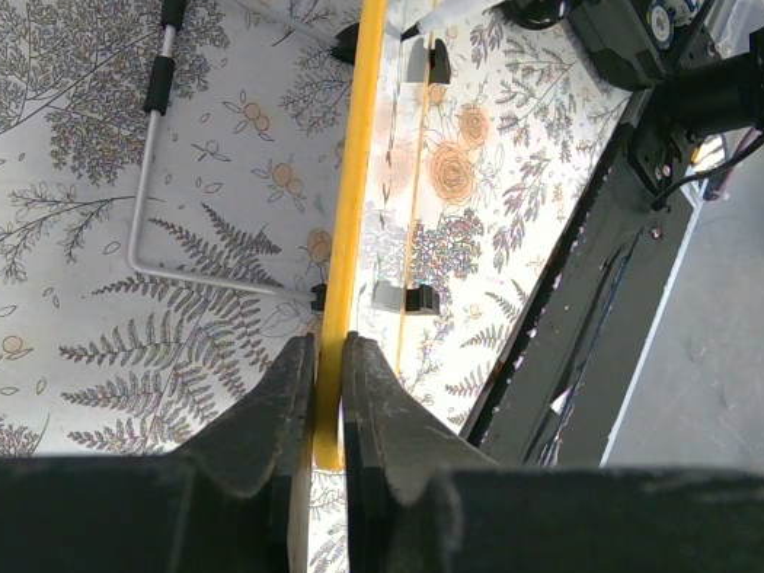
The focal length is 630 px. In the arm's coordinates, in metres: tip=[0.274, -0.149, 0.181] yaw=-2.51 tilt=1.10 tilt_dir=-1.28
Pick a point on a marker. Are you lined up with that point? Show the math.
Marker: pixel (459, 5)
Where the gripper would land, going straight down: (136, 351)
Error right in the image ≈ 0.054 m
Error up in the image ≈ 0.111 m
Image right, in the arm's axes = (cos(yaw), sin(yaw)) = (cos(-2.51), sin(-2.51)) = (-0.807, -0.590)
Image up, in the arm's axes = (-sin(yaw), cos(yaw)) = (0.590, -0.807)
Move = error right × image right + error up × image up = 0.054 × (-0.807, -0.590) + 0.111 × (0.590, -0.807) = (0.022, -0.121) m
Goal = tip + move = (0.274, -0.149) + (0.022, -0.121) = (0.296, -0.270) m
Distance to move = √(0.022² + (-0.121)²) = 0.123 m
Lined up (within 0.02 m)? 0.123 ≥ 0.02, so no
